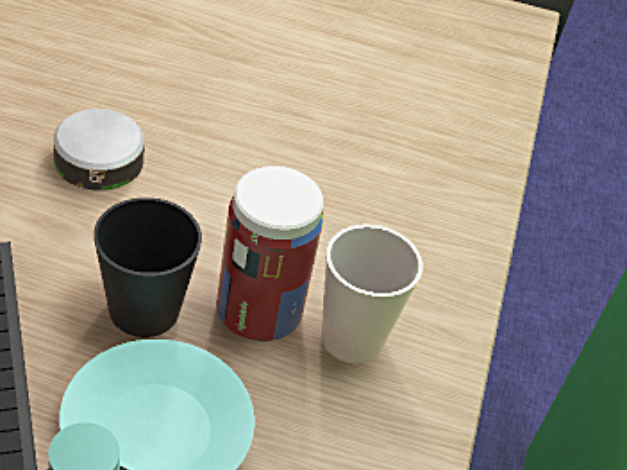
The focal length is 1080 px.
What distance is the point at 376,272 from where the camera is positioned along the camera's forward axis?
2.947 ft

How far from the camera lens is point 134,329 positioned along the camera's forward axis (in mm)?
874

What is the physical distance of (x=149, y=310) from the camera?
85.0cm

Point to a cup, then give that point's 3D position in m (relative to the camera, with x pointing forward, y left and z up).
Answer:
[374,270], at (0.898, -0.050, -0.030)

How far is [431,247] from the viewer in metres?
1.007

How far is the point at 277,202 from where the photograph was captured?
0.818 m

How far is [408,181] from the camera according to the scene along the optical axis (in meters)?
1.065

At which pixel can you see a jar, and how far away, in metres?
(268,252), 0.816 metres

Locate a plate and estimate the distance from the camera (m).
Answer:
(167, 413), 0.831 m

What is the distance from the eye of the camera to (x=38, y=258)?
0.926 meters

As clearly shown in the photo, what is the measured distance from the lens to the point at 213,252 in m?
0.961
